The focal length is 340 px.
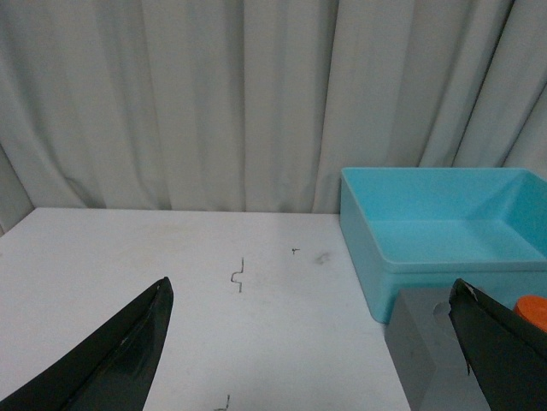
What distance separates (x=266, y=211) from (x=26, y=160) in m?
0.411

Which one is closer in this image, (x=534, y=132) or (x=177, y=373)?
(x=177, y=373)

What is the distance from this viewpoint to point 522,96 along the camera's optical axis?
492 millimetres

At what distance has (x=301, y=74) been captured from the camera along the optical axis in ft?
1.556

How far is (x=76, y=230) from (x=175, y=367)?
0.336 metres

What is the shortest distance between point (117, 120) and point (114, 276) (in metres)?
0.230

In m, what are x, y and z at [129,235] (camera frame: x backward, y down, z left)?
(-0.561, 0.040, 0.237)

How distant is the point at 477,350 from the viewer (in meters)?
0.087

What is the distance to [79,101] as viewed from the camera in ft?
1.611

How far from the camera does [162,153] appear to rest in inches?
21.51

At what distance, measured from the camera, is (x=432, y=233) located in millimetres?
567

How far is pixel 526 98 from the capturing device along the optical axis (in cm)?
49.6

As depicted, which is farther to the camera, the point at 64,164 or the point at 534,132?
the point at 64,164

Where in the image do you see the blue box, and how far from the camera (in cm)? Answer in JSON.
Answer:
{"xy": [376, 257], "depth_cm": 38.5}

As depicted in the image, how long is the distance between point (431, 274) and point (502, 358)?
30.1 centimetres

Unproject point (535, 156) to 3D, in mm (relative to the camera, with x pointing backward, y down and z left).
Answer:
(-550, -88, -427)

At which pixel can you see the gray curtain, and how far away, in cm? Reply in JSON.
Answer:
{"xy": [171, 103], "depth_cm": 49.5}

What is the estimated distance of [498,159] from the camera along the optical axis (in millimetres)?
560

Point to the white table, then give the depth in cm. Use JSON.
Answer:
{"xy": [171, 257], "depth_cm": 51.4}

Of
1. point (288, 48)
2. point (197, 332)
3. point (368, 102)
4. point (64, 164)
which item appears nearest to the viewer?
point (197, 332)
